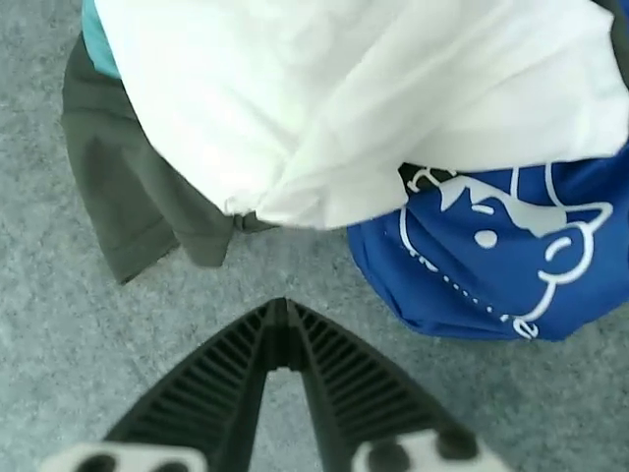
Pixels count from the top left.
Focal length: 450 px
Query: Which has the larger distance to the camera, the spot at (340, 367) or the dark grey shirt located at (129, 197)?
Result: the dark grey shirt located at (129, 197)
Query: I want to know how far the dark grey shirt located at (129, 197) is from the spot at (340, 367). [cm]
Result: ~16.3 cm
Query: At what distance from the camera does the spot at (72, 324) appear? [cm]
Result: ~25.0 cm
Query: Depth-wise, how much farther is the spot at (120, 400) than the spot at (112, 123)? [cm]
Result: ~4.0 cm
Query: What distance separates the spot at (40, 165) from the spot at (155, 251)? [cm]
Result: ~7.4 cm
